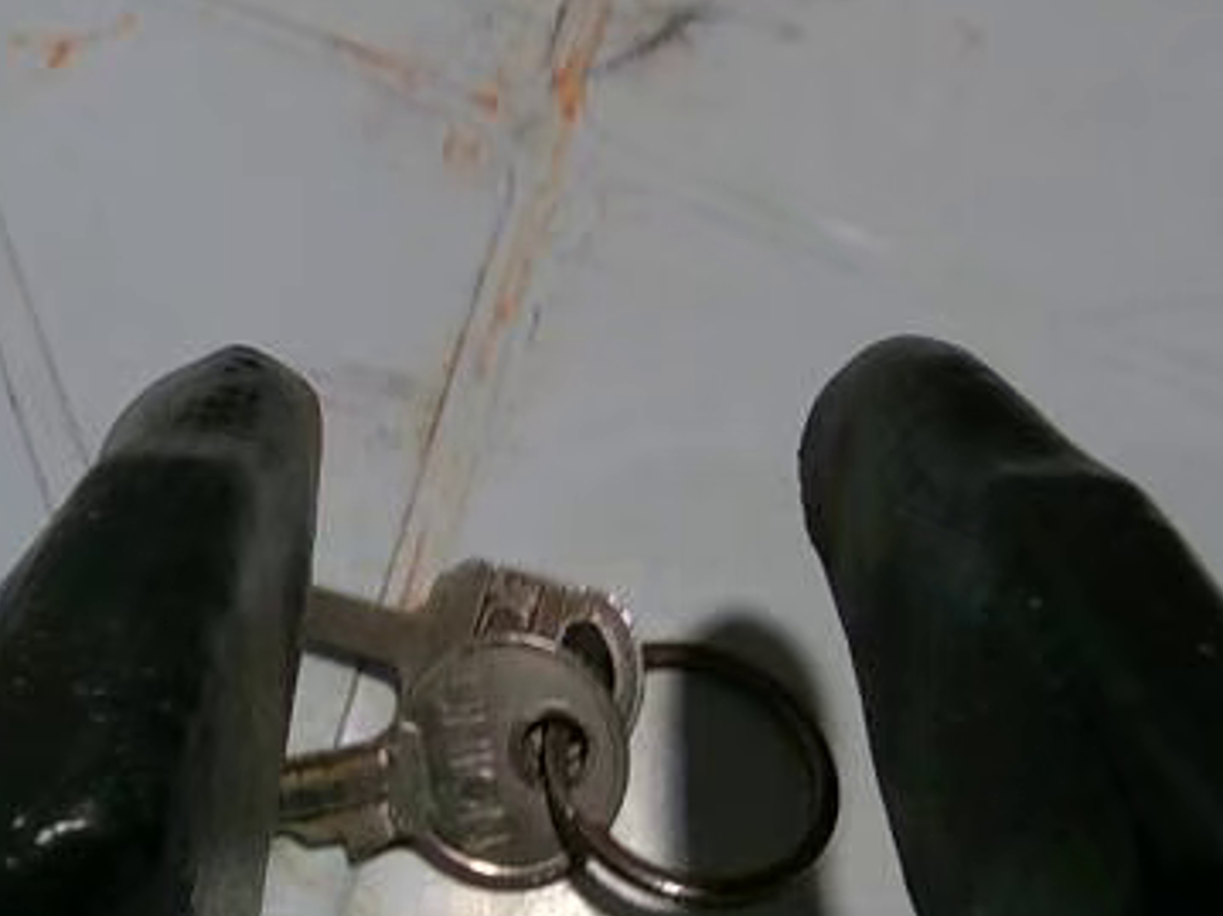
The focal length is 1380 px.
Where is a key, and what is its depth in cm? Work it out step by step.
Location: (447, 784)
Opposite edges: (438, 862), (481, 642)
Size in pixels = sqrt((481 - 438)**2 + (862 - 642)**2) = 224 px
Real size ~ 2.0 cm
Distance from the camera = focal length * real size / size in pixels = 1380 * 2.0 / 224 = 12.3 cm
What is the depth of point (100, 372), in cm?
14.3
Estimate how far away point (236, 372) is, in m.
0.10
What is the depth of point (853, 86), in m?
0.17
